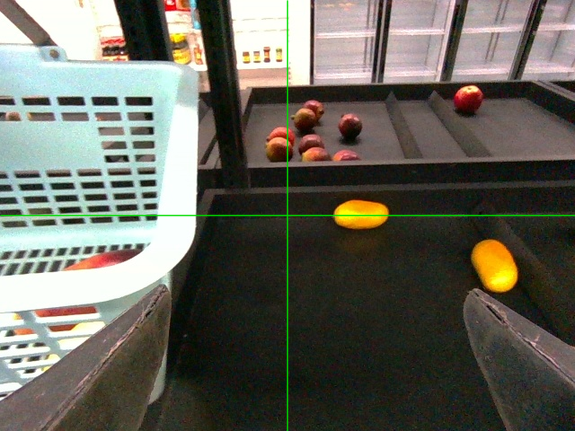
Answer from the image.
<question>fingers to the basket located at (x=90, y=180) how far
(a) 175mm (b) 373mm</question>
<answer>(b)</answer>
